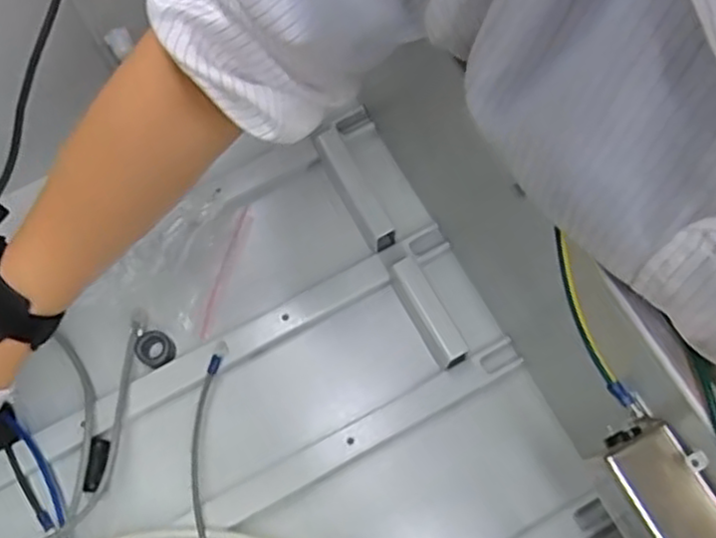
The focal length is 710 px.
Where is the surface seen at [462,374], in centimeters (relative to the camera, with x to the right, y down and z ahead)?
(8.2, 8.3, 55.6)

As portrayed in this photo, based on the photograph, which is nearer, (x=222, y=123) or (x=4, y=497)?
(x=222, y=123)

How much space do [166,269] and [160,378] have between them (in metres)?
0.097

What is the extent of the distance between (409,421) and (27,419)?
30.1 cm

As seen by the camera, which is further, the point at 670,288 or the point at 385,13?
the point at 385,13

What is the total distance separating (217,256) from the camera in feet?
1.951

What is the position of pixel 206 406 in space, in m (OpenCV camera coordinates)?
(-0.120, 0.109, 0.559)

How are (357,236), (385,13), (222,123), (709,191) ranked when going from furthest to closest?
1. (357,236)
2. (222,123)
3. (385,13)
4. (709,191)

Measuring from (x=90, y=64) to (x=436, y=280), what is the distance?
0.333 m

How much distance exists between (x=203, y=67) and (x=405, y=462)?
0.330m

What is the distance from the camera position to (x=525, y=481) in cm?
53.4

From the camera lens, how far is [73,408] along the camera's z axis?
1.838 ft

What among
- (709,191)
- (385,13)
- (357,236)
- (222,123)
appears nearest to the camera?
(709,191)

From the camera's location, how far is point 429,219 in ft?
1.967

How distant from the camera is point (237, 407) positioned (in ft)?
1.836

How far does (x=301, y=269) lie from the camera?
58.9 cm

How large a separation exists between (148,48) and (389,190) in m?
0.262

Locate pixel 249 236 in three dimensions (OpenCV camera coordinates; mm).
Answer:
(-92, -27, 601)

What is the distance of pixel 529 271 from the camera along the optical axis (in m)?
0.577

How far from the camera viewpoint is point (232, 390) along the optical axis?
56.5 centimetres

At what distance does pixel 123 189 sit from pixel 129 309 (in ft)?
0.629

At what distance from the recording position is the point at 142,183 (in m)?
0.431
